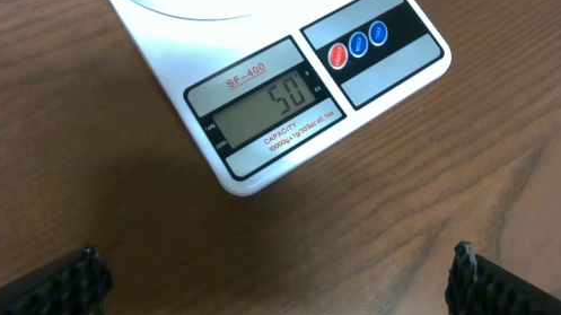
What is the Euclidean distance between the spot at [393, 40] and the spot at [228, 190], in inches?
Roughly 4.9 inches.
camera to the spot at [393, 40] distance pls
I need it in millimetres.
Roughly 204 millimetres.
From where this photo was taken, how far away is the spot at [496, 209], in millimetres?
Roughly 196 millimetres.
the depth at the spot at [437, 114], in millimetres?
Roughly 211 millimetres.
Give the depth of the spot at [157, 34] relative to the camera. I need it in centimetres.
Roughly 19.2 centimetres.
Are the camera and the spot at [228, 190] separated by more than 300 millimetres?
No.
